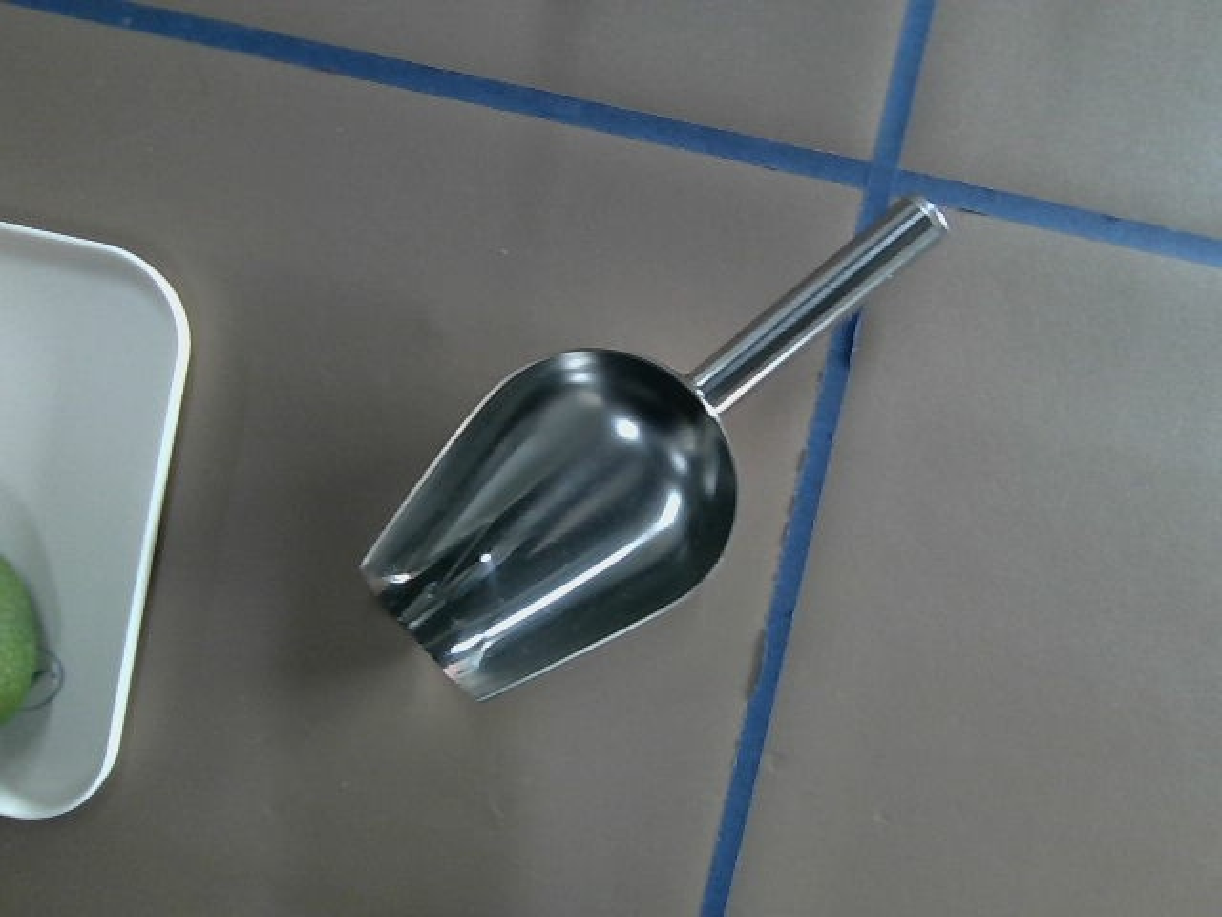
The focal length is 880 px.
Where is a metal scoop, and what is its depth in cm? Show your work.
Pixel: (575, 507)
Endpoints: (423, 644), (908, 200)
Apparent size = sqrt((908 - 423)^2 + (644 - 200)^2) = 658 px
Physical size ≈ 23.1 cm
Depth = focal length * physical size / apparent size = 880 * 23.1 / 658 = 30.9 cm
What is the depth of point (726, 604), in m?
0.347
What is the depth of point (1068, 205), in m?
0.334
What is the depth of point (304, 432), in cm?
34.2
